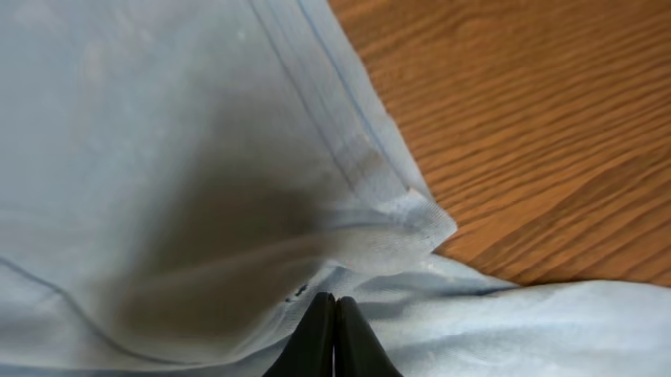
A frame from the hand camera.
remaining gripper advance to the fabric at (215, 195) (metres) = 0.04
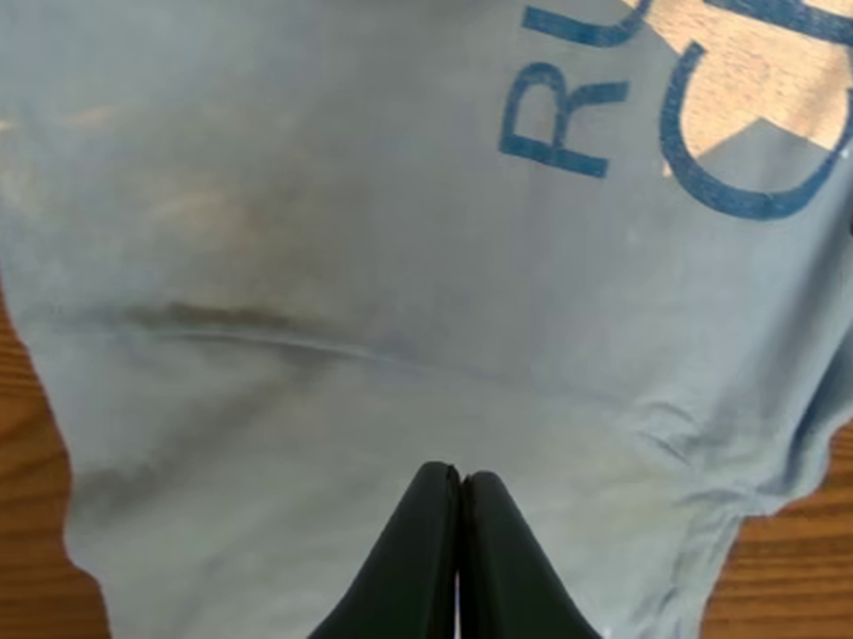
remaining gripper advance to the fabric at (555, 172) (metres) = 0.11
